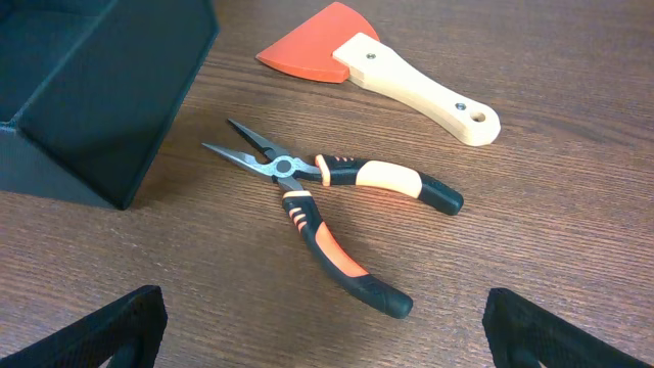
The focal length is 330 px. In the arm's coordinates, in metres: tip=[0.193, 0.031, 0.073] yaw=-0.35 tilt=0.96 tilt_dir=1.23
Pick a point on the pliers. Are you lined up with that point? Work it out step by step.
Pliers: pixel (306, 217)
Spot straight below the gripper: (325, 336)
Offset right in the picture ≈ -0.012 m
Offset up in the picture ≈ 0.059 m
Picture right, in the arm's axes = (cos(yaw), sin(yaw)) = (cos(-0.35), sin(-0.35)) = (0.939, -0.343)
Picture up, in the arm's axes = (-sin(yaw), cos(yaw)) = (0.343, 0.939)
Move = offset right × picture right + offset up × picture up = -0.012 × (0.939, -0.343) + 0.059 × (0.343, 0.939) = (0.009, 0.060) m
New position = tip + move = (0.193, 0.031) + (0.009, 0.060) = (0.202, 0.091) m
Length of the move = √(0.009² + 0.060²) = 0.061 m
Lined up (within 0.02 m)? 0.061 ≥ 0.02, so no
